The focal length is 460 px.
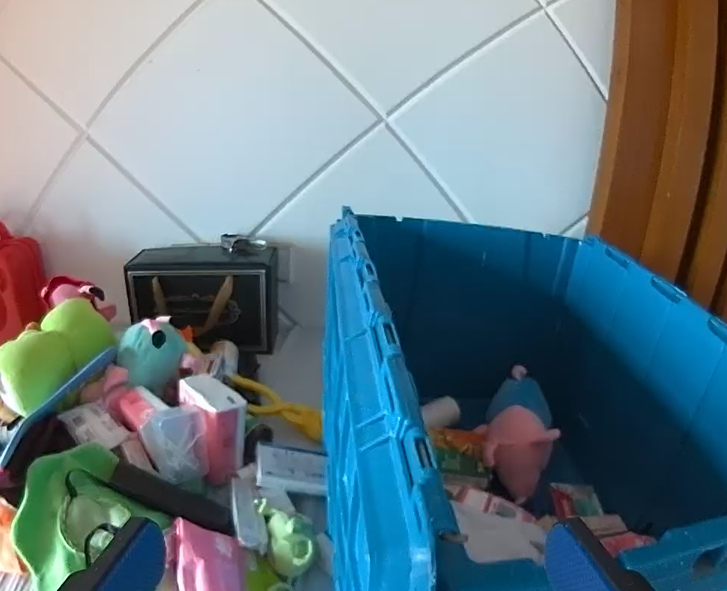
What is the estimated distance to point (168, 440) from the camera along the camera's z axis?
1.554 feet

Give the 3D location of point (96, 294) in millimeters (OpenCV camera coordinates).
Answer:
(-427, -20, 658)

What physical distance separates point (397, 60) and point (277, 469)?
709 millimetres

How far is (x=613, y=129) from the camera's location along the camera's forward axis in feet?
2.44

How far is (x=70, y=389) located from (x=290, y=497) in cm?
32.6

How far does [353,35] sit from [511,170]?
39.5cm

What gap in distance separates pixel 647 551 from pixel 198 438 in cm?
46.9

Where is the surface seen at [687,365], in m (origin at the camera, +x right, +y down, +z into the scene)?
(0.358, 0.059, 0.415)

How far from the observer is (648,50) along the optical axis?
2.172ft

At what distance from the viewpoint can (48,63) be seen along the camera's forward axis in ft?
2.26

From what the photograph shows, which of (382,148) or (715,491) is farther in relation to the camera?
(382,148)

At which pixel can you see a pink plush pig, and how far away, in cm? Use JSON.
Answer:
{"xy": [519, 452], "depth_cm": 49.7}

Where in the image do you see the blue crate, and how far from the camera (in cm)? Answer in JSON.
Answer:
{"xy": [702, 384], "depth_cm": 38.7}

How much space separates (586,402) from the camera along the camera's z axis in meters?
0.59

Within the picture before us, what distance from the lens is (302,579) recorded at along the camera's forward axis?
40.1 cm

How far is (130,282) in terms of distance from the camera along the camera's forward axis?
0.75 m

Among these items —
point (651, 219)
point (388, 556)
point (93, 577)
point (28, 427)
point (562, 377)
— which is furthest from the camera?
point (651, 219)

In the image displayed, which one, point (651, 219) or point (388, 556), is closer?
point (388, 556)

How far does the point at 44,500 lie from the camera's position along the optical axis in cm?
36.2
